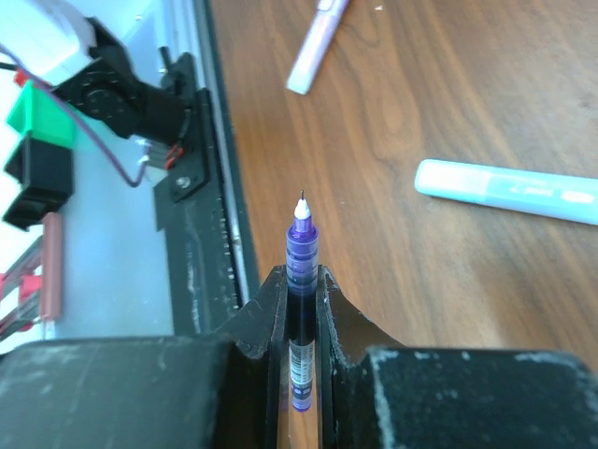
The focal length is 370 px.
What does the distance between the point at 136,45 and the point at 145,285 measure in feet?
1.353

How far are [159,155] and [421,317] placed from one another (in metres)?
0.393

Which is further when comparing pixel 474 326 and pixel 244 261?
pixel 244 261

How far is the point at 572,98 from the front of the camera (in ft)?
0.690

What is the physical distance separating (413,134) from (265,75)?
195 millimetres

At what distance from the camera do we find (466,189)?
226 millimetres

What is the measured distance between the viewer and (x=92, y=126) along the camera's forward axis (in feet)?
2.198

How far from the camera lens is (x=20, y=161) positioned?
28.00 inches

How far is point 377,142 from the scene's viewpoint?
29.1 centimetres

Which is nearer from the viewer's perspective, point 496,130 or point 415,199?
point 496,130

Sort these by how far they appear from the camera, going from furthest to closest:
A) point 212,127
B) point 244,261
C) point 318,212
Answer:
1. point 212,127
2. point 244,261
3. point 318,212

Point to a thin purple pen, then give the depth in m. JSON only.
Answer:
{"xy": [300, 248], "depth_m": 0.102}

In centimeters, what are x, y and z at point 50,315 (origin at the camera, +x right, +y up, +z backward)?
(-45.0, -15.0, -64.0)

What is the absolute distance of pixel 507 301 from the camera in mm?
218

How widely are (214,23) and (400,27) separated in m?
0.286

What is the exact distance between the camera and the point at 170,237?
0.458m

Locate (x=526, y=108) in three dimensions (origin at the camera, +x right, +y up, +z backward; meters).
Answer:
(0.136, 0.075, -0.225)

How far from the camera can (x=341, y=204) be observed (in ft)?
1.004
